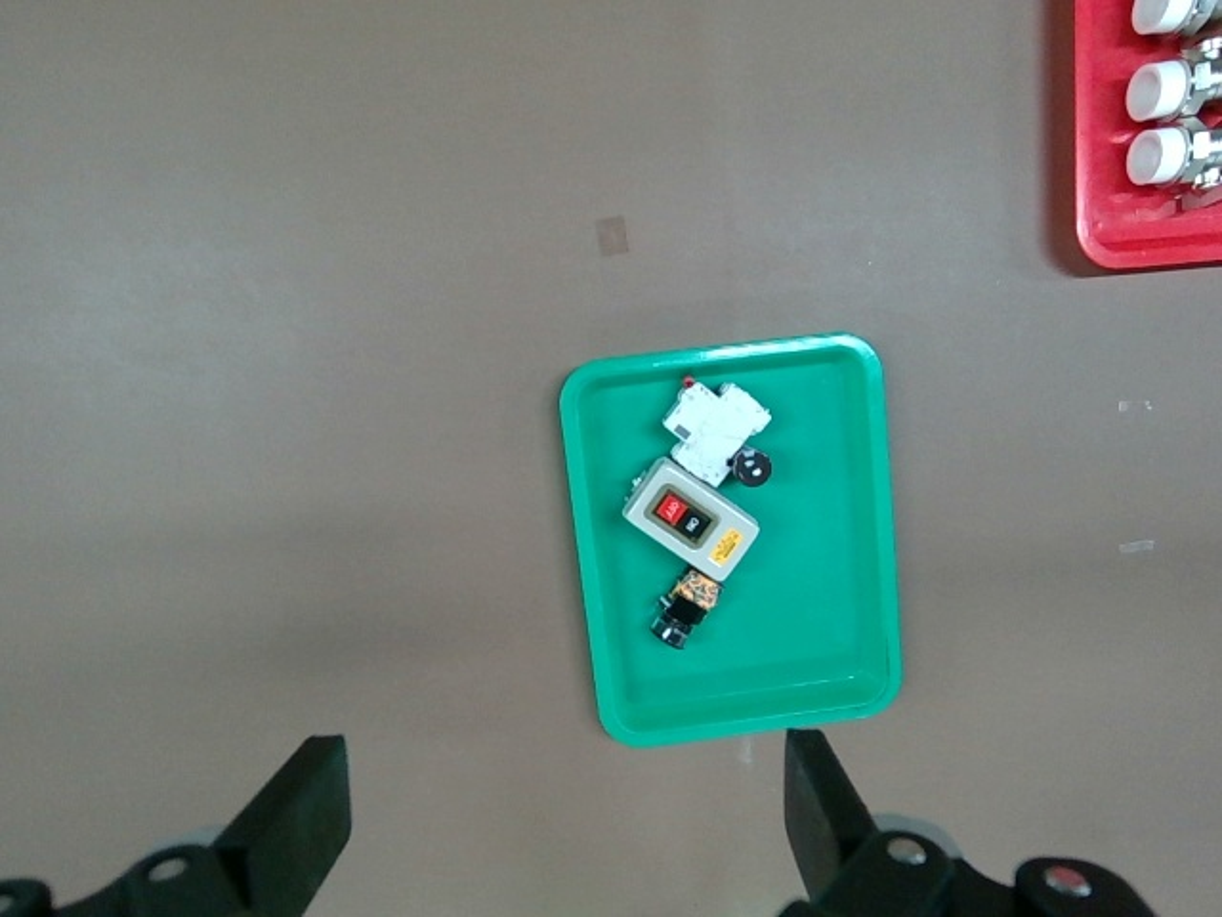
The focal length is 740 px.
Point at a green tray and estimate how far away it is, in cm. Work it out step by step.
Pixel: (795, 648)
Opposite edges: (716, 348), (758, 730)
Apparent span = √((758 − 716)² + (730 − 348)²) = 384 px
Physical span ≈ 33.1 cm
Distance from the camera = focal length × physical span / apparent span = 740 × 33.1 / 384 = 63.8 cm
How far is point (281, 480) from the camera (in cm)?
62.1
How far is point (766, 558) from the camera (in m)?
0.64
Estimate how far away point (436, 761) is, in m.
0.66
